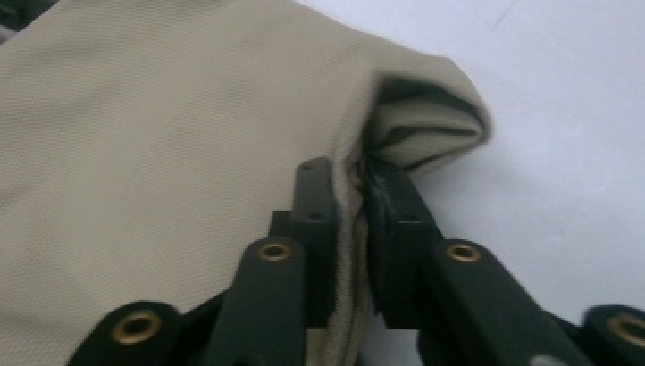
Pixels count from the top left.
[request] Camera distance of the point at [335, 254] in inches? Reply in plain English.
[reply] The depth of the point at [335, 254] is 3.1 inches.
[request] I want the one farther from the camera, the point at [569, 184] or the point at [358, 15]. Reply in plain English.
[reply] In terms of distance to the camera, between the point at [569, 184] and the point at [358, 15] the larger belongs to the point at [358, 15].
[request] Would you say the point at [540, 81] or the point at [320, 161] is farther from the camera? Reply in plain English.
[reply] Of the two, the point at [540, 81] and the point at [320, 161], the farther is the point at [540, 81].
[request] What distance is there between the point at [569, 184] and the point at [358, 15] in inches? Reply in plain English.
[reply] The distance of the point at [569, 184] from the point at [358, 15] is about 3.9 inches.
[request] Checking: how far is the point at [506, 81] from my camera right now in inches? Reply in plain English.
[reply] The range from the camera to the point at [506, 81] is 5.2 inches.
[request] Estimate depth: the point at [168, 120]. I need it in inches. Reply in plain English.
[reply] The camera is separated from the point at [168, 120] by 4.7 inches.
